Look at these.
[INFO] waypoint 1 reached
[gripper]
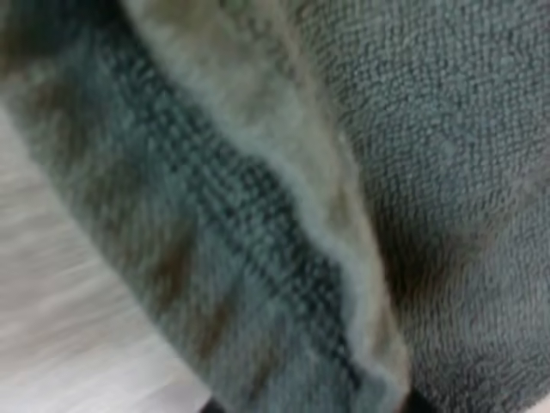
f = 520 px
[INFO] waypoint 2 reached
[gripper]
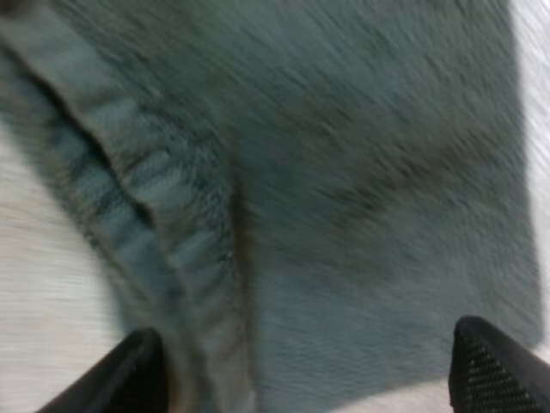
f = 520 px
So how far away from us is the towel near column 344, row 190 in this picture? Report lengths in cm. 15.7
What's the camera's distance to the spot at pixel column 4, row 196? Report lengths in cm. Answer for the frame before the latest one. 10.2
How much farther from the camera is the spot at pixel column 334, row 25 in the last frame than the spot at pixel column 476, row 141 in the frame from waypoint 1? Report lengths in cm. 2.4
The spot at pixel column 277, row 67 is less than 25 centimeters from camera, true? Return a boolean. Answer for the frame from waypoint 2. True
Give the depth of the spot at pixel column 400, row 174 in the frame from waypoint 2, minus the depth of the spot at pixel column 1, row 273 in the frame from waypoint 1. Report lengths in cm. 4.8
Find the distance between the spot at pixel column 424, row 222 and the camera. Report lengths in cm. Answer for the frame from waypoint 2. 16.1
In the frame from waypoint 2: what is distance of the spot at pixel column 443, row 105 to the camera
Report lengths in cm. 14.8
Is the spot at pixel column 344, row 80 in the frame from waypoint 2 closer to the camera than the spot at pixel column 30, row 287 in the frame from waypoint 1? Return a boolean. False
